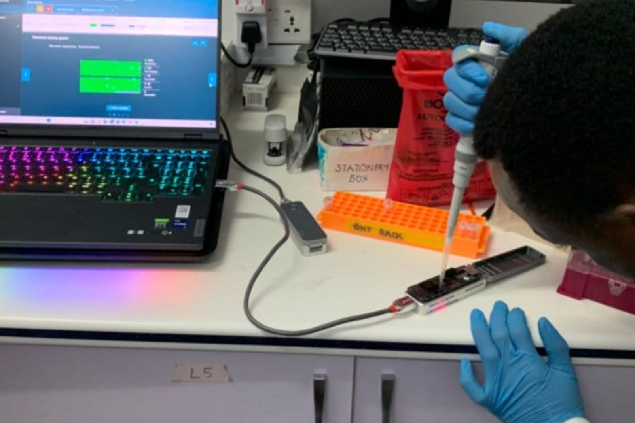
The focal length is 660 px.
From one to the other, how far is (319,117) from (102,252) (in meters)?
0.41

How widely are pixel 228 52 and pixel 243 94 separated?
91mm

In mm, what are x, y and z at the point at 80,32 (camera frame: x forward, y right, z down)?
(929, -336, -254)

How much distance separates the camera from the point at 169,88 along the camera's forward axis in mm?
942

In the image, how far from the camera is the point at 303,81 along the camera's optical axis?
129 cm

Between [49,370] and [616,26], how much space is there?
68 centimetres

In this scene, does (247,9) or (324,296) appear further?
(247,9)

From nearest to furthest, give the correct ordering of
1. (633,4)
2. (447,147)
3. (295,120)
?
(633,4), (447,147), (295,120)

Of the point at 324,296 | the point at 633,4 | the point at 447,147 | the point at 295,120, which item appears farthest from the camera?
the point at 295,120

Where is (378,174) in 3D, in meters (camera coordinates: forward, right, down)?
(0.96, 0.09, -0.05)

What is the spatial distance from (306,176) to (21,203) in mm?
399

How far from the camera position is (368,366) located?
2.46ft

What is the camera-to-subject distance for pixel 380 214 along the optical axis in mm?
879

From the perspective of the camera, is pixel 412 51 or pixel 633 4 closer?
pixel 633 4

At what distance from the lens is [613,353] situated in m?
0.70

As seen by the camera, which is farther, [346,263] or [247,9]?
[247,9]

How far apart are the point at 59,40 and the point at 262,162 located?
341mm

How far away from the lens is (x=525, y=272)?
2.64 ft

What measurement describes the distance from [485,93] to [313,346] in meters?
0.31

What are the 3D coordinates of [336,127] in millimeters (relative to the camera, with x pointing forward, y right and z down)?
(1028, 30, -132)

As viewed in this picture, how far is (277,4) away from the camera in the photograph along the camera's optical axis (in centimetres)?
122

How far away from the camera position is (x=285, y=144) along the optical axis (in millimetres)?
1045

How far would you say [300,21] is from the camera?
123cm
